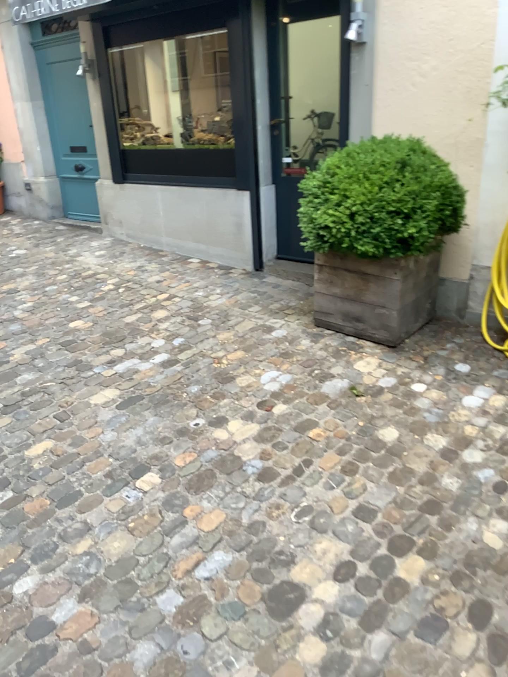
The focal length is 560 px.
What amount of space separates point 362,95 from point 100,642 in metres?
3.36

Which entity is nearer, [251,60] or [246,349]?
[246,349]

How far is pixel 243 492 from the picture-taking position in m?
2.19

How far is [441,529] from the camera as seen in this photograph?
200 centimetres

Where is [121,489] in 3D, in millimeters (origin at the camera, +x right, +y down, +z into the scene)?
(-519, 626, 2215)

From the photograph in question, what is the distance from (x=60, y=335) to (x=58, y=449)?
126 cm

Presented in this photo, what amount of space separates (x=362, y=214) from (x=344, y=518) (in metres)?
1.62

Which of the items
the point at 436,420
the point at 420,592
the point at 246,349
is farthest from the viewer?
the point at 246,349

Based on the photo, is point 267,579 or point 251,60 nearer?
point 267,579

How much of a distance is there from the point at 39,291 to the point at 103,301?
602 mm

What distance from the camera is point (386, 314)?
3242 millimetres

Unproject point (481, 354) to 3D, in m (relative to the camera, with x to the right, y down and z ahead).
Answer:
(1.33, 0.14, 3.24)

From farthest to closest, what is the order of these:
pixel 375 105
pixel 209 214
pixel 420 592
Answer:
pixel 209 214, pixel 375 105, pixel 420 592

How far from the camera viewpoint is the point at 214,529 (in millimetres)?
2014

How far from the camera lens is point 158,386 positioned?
2.96m

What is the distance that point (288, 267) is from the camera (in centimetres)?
468

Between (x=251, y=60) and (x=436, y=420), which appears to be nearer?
(x=436, y=420)

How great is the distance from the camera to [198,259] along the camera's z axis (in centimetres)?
495

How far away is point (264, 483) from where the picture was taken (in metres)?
2.23

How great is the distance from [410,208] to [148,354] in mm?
1681

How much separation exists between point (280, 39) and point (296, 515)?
369 centimetres

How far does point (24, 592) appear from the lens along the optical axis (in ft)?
5.81

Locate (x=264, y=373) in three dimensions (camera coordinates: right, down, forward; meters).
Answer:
(0.06, 0.23, 3.06)
